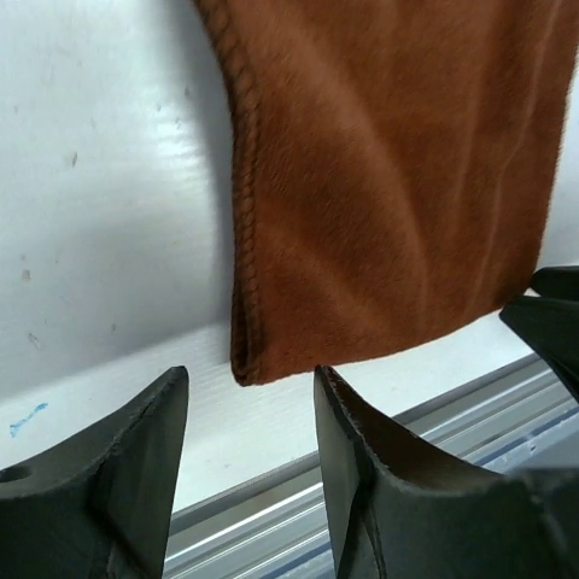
1. how far do I still have to push forward to be even with the rust-brown towel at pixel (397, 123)
Options: 34 mm | 138 mm | 69 mm
69 mm
2. Right or left: which way to slide the gripper toward the rust-brown towel?
Options: right | left
right
